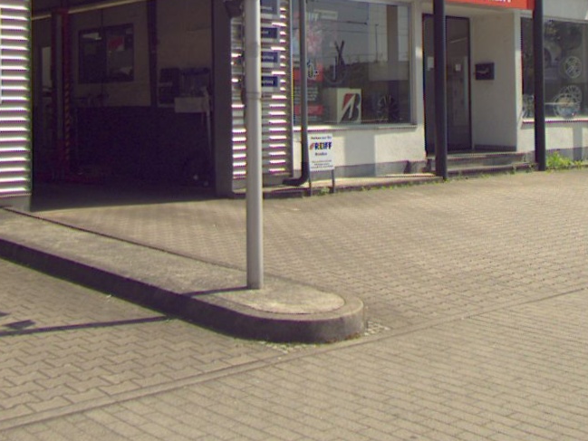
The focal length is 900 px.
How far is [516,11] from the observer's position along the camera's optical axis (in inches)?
664

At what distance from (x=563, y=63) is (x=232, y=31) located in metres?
9.63

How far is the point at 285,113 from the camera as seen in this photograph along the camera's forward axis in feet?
42.2

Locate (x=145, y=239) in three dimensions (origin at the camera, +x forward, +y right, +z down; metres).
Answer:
(8.99, -1.49, 0.18)

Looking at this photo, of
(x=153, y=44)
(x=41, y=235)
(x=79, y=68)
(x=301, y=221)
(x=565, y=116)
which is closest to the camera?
(x=41, y=235)

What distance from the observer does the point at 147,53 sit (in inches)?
605

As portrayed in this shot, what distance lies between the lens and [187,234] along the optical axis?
30.8 feet

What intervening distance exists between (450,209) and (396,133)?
3.29 m

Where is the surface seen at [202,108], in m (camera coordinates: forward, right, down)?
(13.79, -1.42, -1.67)

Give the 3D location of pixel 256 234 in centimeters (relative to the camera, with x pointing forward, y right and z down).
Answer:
(936, -39, 12)

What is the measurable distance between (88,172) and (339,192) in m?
5.60

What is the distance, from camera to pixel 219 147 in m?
12.4

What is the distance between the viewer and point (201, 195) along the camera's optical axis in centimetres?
1288

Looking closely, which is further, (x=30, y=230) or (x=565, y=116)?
(x=565, y=116)

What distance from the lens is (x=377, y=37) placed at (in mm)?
15489

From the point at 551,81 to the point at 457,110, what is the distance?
2.92 m

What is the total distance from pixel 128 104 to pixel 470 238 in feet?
27.3

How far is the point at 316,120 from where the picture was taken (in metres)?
14.5

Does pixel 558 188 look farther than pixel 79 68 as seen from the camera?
No

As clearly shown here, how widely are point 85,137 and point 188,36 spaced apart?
12.3ft

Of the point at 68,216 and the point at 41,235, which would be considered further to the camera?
the point at 68,216

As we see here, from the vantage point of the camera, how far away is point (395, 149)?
1468 cm

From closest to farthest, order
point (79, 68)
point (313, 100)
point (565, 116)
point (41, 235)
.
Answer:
point (41, 235)
point (313, 100)
point (79, 68)
point (565, 116)
